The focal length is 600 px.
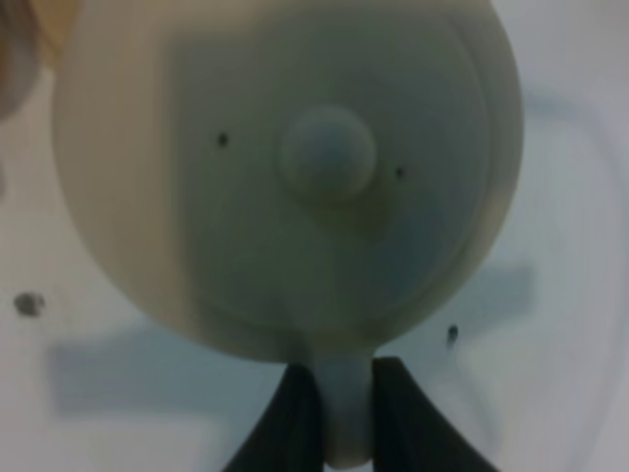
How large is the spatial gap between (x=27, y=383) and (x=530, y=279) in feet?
0.674

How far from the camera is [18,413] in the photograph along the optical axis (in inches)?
7.31

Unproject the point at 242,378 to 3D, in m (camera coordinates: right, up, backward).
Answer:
(-0.027, -0.051, -0.218)

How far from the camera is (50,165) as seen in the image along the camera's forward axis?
0.179 m

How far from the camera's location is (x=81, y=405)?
0.636 feet

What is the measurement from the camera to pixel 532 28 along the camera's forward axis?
0.826ft

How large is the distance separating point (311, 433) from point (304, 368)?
2.1 cm

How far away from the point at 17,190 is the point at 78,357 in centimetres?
5.5

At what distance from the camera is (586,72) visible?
269 millimetres

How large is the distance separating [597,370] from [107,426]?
0.741 feet

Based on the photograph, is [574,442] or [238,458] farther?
[574,442]

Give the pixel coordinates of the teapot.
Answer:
[296,167]

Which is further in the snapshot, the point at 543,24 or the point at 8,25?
the point at 543,24

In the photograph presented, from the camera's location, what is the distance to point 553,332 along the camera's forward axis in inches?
11.04

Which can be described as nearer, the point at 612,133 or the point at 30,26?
the point at 30,26

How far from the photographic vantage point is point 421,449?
0.274ft

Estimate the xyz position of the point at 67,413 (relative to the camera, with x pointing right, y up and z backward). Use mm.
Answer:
(-79, -56, -192)

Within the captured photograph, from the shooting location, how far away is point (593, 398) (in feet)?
0.968
